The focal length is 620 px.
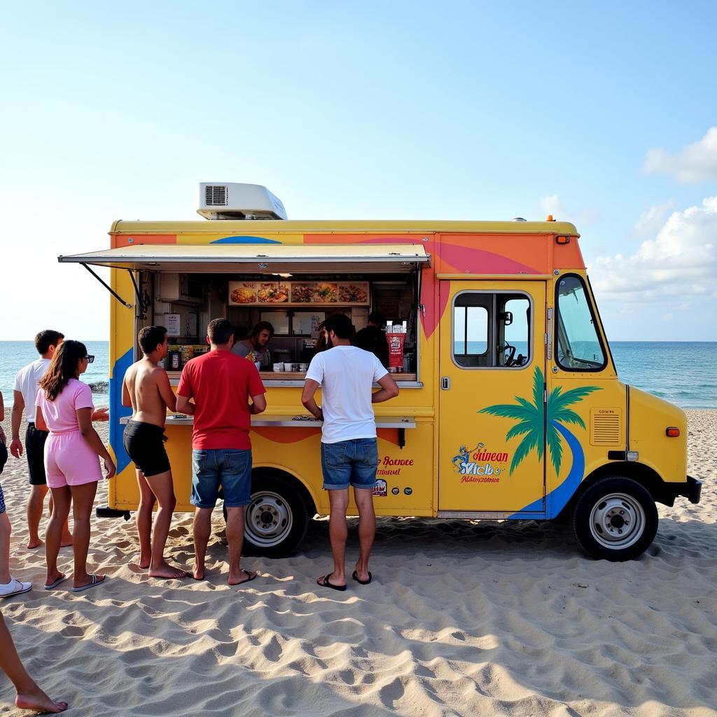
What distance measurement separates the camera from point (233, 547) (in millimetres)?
4531

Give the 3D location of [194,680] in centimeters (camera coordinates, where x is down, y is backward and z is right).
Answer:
(163, -314, -83)

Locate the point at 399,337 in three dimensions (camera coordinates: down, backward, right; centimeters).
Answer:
(-17, -518, 34)

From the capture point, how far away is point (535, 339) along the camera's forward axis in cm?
505

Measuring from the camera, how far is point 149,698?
9.77ft

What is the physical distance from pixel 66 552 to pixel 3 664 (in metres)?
2.86

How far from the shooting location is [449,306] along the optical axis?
16.6 feet

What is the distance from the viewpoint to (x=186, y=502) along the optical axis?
5152 mm

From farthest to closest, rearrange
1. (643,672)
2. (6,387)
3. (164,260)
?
(6,387) → (164,260) → (643,672)

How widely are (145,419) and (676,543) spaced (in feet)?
15.6

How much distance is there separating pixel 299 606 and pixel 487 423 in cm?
202

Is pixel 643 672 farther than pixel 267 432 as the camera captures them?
No

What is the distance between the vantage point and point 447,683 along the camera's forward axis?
10.3ft

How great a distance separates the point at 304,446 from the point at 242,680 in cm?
213

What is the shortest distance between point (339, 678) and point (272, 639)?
59 cm

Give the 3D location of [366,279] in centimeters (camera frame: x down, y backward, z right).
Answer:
(-94, -737, 10)

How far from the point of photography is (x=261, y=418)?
5.05 metres

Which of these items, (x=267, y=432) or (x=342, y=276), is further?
(x=342, y=276)

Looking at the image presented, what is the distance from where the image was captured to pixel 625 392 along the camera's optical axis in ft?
16.4

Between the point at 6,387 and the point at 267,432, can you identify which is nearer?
the point at 267,432

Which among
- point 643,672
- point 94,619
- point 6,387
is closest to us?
point 643,672

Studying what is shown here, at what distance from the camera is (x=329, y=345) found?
5145mm

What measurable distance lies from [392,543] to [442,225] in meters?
2.87
